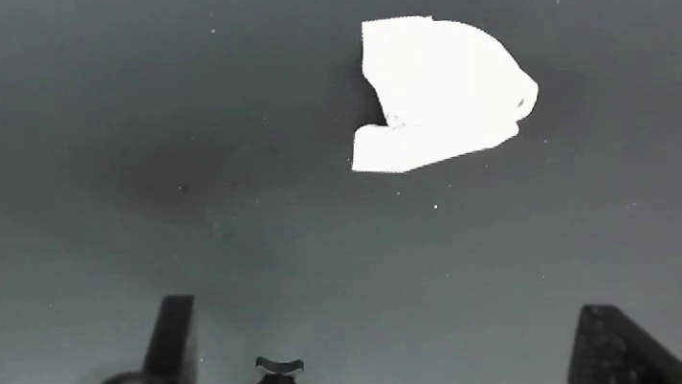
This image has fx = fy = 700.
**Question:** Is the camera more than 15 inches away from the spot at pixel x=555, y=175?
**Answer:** Yes

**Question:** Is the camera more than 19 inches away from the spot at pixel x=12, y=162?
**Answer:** Yes

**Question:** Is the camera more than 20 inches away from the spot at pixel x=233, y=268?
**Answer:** Yes

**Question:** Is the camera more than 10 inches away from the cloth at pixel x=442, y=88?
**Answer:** Yes

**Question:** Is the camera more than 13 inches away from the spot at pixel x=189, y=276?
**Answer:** Yes

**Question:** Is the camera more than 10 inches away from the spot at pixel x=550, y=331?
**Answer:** Yes

